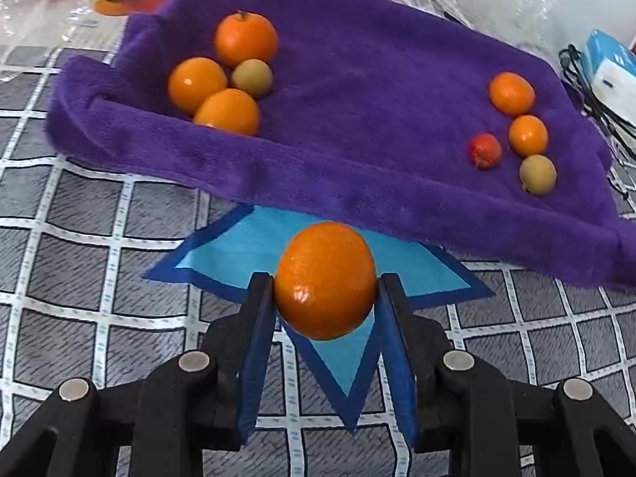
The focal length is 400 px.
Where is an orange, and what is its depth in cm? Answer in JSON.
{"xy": [325, 284], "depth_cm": 10.6}
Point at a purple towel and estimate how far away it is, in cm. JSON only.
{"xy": [372, 113], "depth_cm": 26.6}
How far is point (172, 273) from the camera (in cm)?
16.9
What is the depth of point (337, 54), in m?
0.304
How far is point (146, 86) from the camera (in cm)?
20.7
